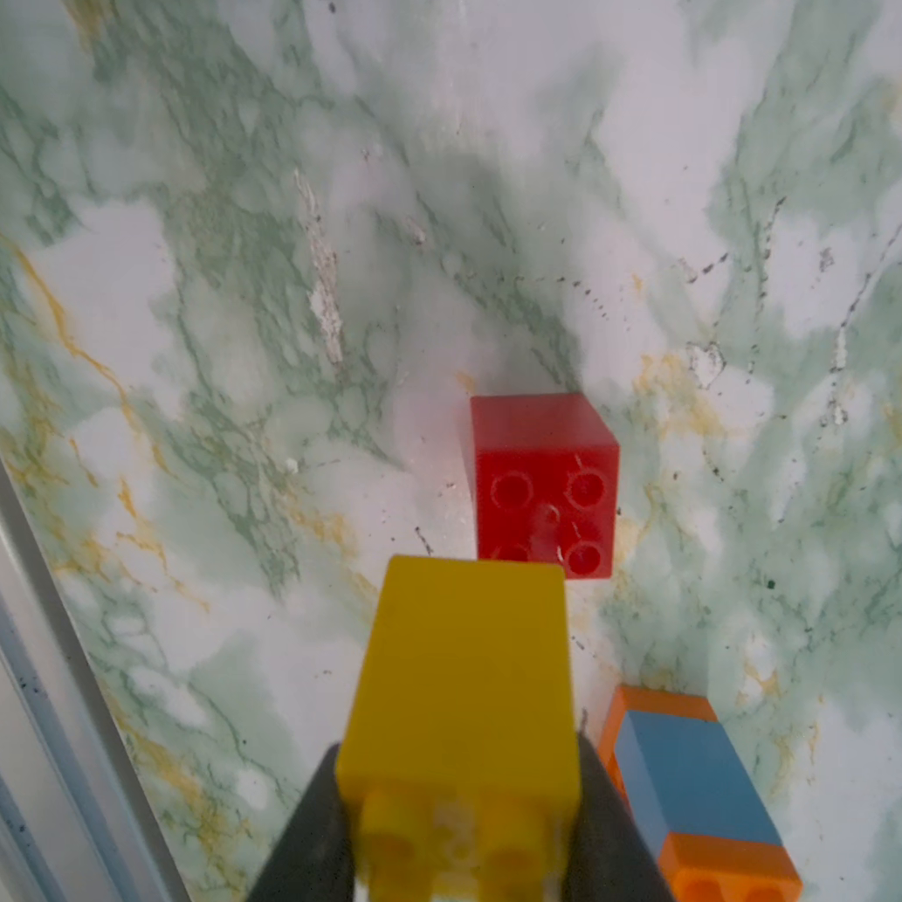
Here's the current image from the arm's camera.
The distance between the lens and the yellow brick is 7.6 centimeters.
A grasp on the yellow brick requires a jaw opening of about 3.1 centimeters.
